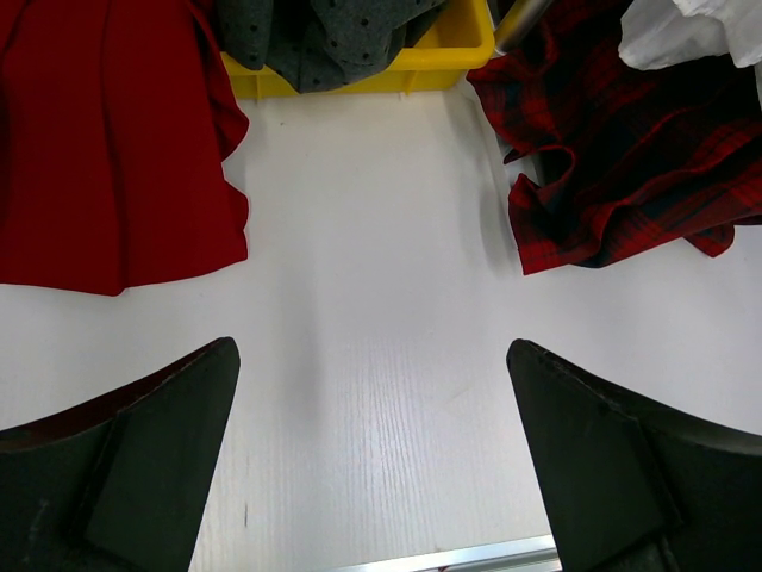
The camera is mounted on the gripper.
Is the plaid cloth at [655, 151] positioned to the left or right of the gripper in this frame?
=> Right
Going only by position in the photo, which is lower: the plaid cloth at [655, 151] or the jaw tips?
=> The jaw tips
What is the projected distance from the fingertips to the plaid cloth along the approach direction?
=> ~8.5 in
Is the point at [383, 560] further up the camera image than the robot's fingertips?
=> No
